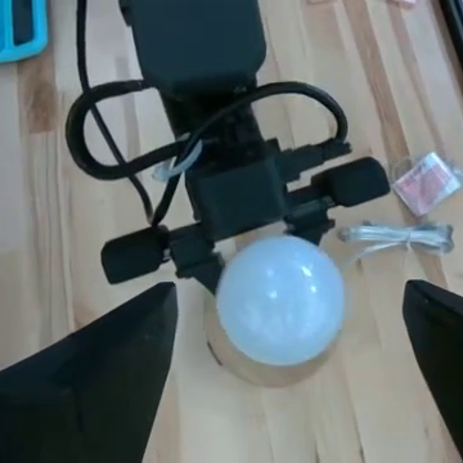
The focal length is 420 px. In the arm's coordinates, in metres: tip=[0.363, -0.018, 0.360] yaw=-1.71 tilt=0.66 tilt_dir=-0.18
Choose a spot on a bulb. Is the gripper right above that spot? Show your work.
Bulb: pixel (279, 302)
Where the gripper would land: (262, 347)
Offset right in the picture ≈ -0.001 m
Offset up in the picture ≈ 0.011 m
Picture right, in the arm's axes = (cos(yaw), sin(yaw)) = (cos(-1.71), sin(-1.71)) = (-0.139, -0.990)
Picture up, in the arm's axes = (-sin(yaw), cos(yaw)) = (0.990, -0.139)
Move = offset right * picture right + offset up * picture up = -0.001 * (-0.139, -0.990) + 0.011 * (0.990, -0.139) = (0.011, -0.001) m
New position = tip + move = (0.363, -0.018) + (0.011, -0.001) = (0.374, -0.019) m
Distance to move = sqrt(0.011^2 + (-0.001)^2) = 0.011 m
Lined up (within 0.02 m)? 0.011 < 0.02, so yes
